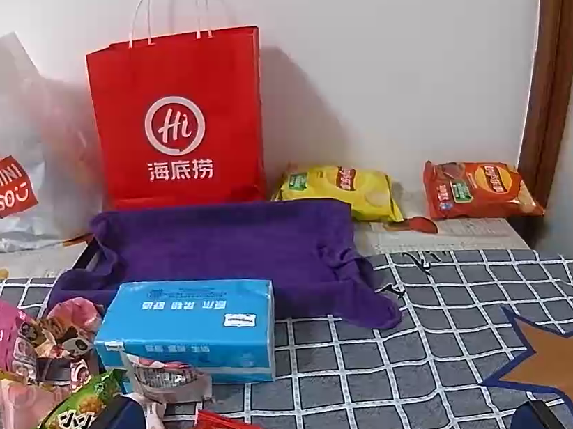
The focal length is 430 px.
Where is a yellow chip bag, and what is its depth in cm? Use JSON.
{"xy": [364, 189], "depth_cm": 62.8}
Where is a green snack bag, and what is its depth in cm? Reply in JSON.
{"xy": [74, 415], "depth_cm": 26.4}
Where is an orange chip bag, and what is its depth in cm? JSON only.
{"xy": [457, 189], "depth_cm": 64.4}
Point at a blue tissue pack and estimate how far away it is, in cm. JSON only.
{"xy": [209, 324], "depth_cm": 34.6}
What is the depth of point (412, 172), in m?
0.71
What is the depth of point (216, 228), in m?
0.58
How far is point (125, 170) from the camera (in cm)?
54.6
